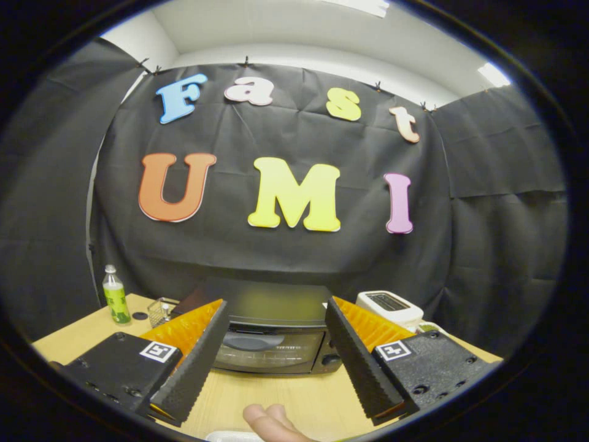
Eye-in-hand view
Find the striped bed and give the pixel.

I can't find the striped bed in this picture.

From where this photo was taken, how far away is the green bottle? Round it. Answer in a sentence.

Looking through the camera, the green bottle is about 31 centimetres away.

